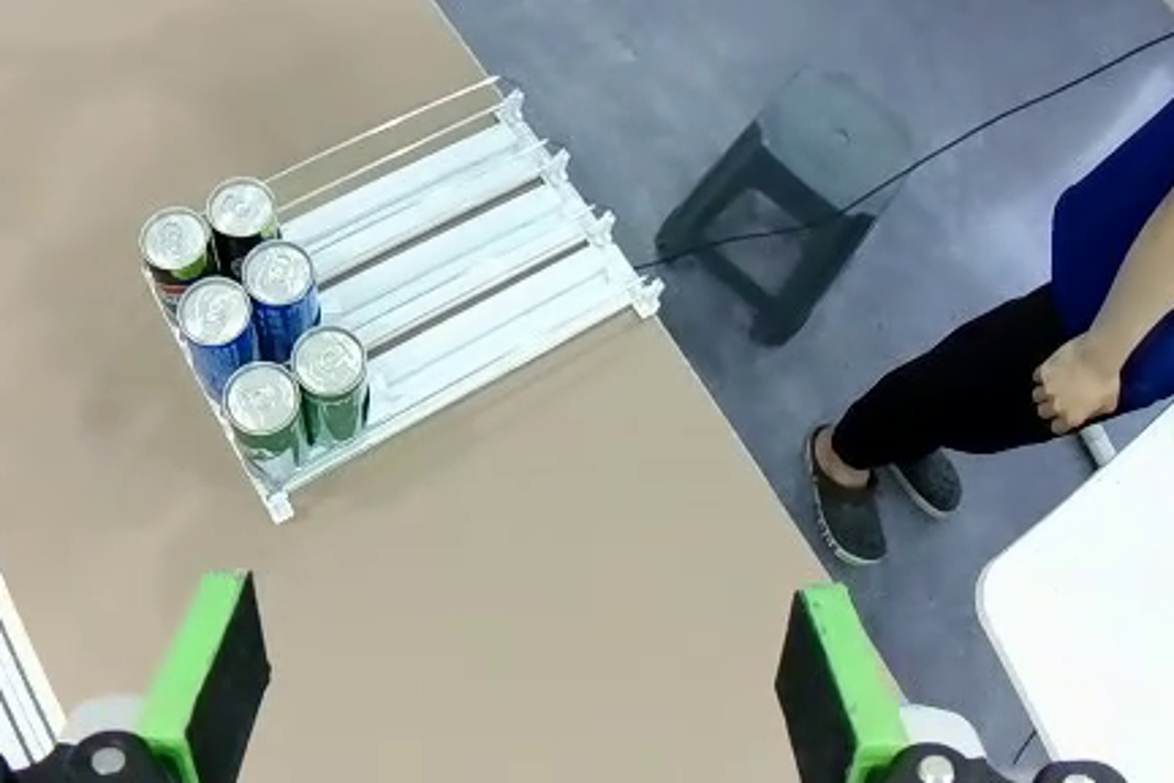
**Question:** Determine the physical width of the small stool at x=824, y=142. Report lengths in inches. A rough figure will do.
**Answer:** I'd say 11 in.

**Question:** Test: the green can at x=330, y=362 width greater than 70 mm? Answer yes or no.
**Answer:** No

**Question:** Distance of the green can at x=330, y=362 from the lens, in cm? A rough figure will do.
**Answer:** I'd say 66 cm.

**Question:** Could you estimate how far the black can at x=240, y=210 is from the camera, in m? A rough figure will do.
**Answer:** The camera is 0.71 m from the black can at x=240, y=210.

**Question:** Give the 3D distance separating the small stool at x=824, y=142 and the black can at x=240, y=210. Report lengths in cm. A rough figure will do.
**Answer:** I get 114 cm.

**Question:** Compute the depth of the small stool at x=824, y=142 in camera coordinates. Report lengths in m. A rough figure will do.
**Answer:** Close to 1.55 m.

